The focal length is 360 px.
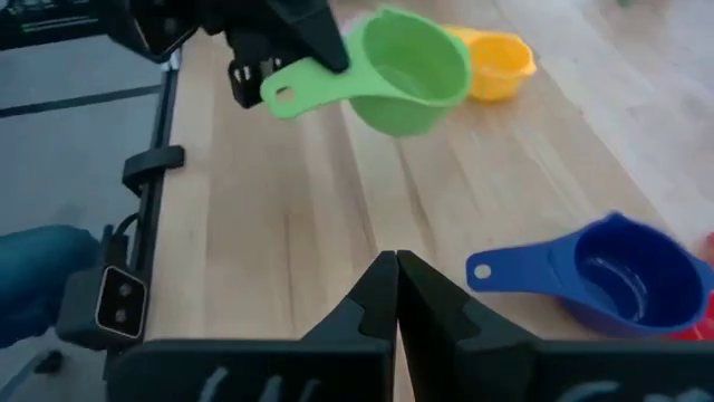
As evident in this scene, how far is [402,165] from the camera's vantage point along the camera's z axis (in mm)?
330

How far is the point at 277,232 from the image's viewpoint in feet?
0.983

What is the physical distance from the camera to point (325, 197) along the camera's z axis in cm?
31.7

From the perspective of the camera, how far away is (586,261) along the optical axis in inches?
10.18

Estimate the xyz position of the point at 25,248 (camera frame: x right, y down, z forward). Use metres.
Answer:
(-0.463, 0.063, 0.494)

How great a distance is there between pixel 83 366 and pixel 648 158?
130.8 cm

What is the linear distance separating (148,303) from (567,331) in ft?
0.991

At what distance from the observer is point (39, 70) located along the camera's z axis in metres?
1.778

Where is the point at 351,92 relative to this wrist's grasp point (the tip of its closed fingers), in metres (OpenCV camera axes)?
(-0.015, -0.079, 0.088)

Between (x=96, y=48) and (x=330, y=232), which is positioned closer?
(x=330, y=232)

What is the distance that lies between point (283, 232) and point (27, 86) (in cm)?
215.6

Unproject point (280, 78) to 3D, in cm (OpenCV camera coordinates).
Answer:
(-4.4, -6.8, 19.7)

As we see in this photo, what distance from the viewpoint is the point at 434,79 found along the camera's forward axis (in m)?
0.234

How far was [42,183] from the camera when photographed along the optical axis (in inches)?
53.70

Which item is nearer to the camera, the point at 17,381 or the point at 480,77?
the point at 480,77

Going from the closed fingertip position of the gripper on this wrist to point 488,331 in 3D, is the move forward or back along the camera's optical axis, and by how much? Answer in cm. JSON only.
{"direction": "back", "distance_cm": 4.9}

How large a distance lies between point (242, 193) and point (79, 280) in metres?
0.133

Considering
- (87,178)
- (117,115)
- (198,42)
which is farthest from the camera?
(117,115)

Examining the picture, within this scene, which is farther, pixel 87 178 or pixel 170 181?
pixel 87 178

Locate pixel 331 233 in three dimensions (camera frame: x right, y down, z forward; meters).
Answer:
(-0.023, 0.026, 0.296)

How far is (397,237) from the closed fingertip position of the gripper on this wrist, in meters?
0.183

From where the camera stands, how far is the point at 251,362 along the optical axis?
3.5 cm

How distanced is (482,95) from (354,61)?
0.209 meters

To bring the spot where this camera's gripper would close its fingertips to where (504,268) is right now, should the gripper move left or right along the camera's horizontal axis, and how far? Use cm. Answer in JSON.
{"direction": "right", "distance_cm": 8.2}

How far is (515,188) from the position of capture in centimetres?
30.9

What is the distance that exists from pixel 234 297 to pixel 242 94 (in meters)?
0.157

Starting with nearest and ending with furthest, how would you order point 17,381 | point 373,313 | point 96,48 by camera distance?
1. point 373,313
2. point 17,381
3. point 96,48
